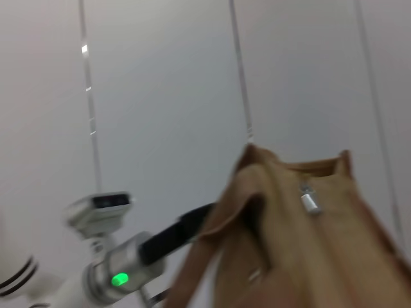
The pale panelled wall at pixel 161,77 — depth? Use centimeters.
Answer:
97.1 centimeters
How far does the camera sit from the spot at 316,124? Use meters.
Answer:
0.822 meters
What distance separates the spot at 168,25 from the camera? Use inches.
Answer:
39.4 inches
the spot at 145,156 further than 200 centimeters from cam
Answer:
nope
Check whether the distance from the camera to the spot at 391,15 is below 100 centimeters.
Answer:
yep
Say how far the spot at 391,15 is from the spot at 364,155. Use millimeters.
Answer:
250 millimeters
